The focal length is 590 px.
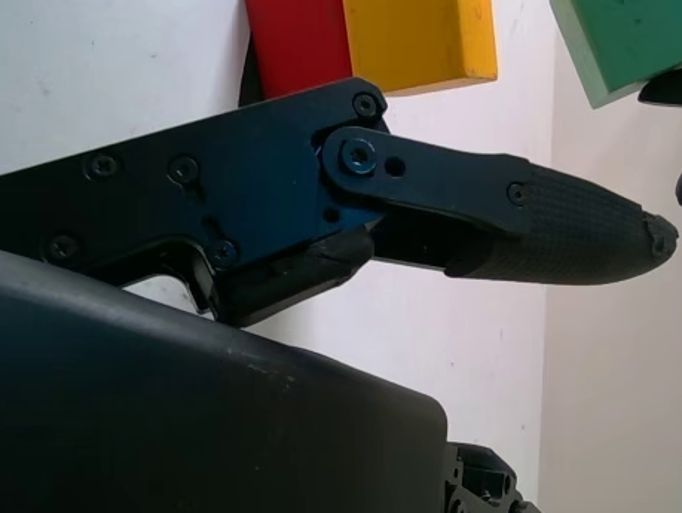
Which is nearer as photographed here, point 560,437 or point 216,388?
point 216,388

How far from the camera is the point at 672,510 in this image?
0.46 metres

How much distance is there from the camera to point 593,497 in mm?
490

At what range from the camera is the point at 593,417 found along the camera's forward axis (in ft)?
1.67

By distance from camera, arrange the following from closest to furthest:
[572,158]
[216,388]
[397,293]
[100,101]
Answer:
[216,388] < [100,101] < [397,293] < [572,158]

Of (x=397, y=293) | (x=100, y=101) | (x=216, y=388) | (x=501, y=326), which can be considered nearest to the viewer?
(x=216, y=388)

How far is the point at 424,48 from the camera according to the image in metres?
0.20

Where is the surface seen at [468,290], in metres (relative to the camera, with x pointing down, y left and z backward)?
(0.025, -0.092, -0.415)

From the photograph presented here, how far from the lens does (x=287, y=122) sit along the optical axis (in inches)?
3.29

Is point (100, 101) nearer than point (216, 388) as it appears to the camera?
No

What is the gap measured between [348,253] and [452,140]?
34.7cm

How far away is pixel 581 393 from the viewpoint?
519 mm

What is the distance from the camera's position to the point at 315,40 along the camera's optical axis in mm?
225

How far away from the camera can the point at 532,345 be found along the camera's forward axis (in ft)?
1.73

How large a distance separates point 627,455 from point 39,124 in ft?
1.65

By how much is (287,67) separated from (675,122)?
1.559 ft

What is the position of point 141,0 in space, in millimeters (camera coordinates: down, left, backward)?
(-83, 65, -197)

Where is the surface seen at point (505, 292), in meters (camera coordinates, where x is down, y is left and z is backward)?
(0.030, -0.137, -0.474)

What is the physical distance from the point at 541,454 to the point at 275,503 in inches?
20.36

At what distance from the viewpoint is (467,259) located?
9.3 cm

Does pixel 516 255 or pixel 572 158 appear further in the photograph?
pixel 572 158

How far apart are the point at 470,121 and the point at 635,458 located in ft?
1.06
